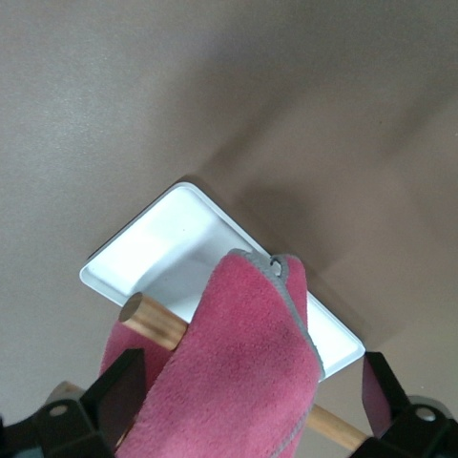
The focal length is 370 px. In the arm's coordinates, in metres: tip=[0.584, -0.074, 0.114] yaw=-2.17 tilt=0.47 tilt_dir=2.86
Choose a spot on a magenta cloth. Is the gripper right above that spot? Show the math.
Magenta cloth: pixel (233, 393)
Where the gripper would land: (250, 340)
Offset right in the image ≈ -0.010 m
Offset up in the image ≈ -0.017 m
Image right, in the arm's axes = (cos(yaw), sin(yaw)) = (cos(-2.17), sin(-2.17)) = (-0.564, -0.826)
Image up, in the arm's axes = (-sin(yaw), cos(yaw)) = (0.826, -0.564)
Move = offset right × image right + offset up × image up = -0.010 × (-0.564, -0.826) + (-0.017) × (0.826, -0.564) = (-0.008, 0.018) m
Goal = tip + move = (0.584, -0.074) + (-0.008, 0.018) = (0.576, -0.056) m
Length of the move = √((-0.008)² + 0.018²) = 0.01970 m
Lined up (within 0.02 m)? 0.01970 < 0.02, so yes
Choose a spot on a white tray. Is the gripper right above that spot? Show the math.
White tray: pixel (163, 257)
Where the gripper would land: (250, 340)
Offset right in the image ≈ -0.052 m
Offset up in the image ≈ -0.009 m (measured in the arm's xy plane; from this camera angle, the point appears above the landing spot)
Image right, in the arm's axes = (cos(yaw), sin(yaw)) = (cos(-2.17), sin(-2.17)) = (-0.564, -0.826)
Image up, in the arm's axes = (-sin(yaw), cos(yaw)) = (0.826, -0.564)
Move = offset right × image right + offset up × image up = -0.052 × (-0.564, -0.826) + (-0.009) × (0.826, -0.564) = (0.022, 0.048) m
Goal = tip + move = (0.584, -0.074) + (0.022, 0.048) = (0.606, -0.026) m
Length of the move = √(0.022² + 0.048²) = 0.053 m
Lined up (within 0.02 m)? 0.053 ≥ 0.02, so no
